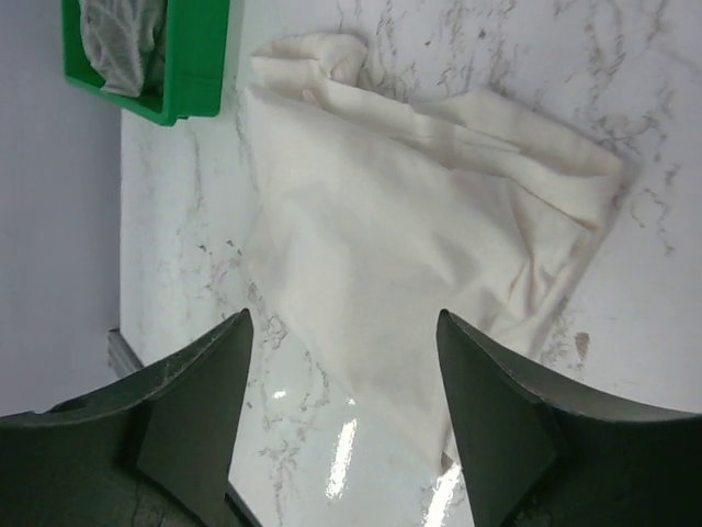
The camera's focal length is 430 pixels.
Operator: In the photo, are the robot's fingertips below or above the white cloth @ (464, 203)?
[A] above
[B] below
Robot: B
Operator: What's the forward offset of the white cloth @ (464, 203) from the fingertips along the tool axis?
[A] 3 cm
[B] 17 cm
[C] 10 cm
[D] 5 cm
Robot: C
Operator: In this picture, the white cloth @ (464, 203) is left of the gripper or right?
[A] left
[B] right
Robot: B
